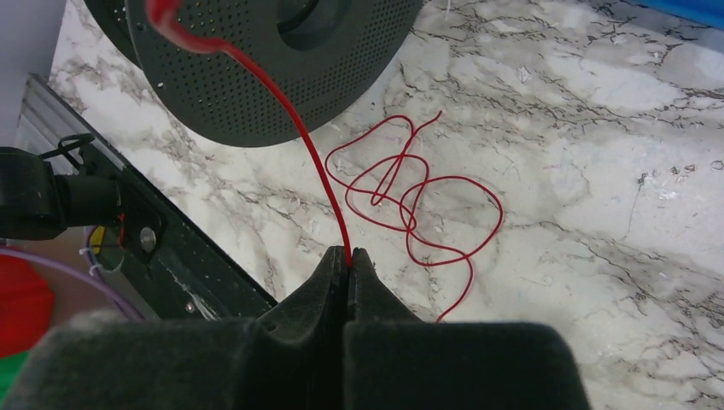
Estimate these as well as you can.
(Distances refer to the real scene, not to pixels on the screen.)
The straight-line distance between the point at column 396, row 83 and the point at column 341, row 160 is 79 millimeters.
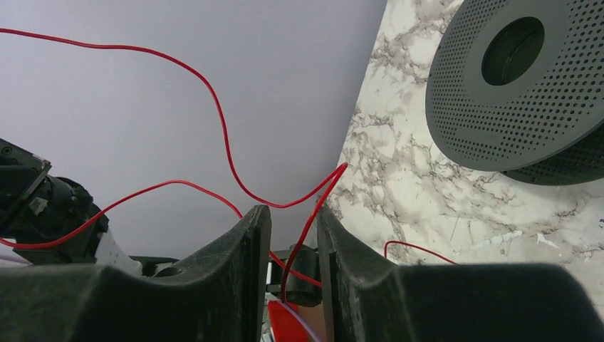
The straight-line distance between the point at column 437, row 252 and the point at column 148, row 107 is 612 millimeters.
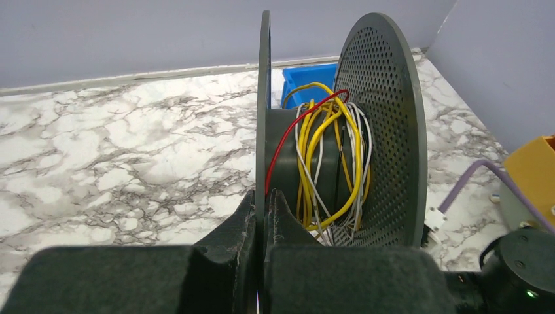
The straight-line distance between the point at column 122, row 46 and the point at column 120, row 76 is 75 millimeters.
